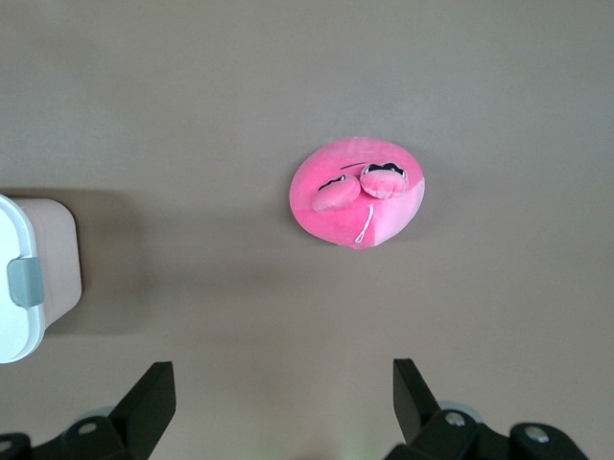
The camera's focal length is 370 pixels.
Operator: How far does the camera sit from the toy @ 357,192? I need it in inches. Leave out the unit.
Robot: 16.9
Operator: Compared to 15 inches, is the toy @ 357,192 wider?
Robot: no
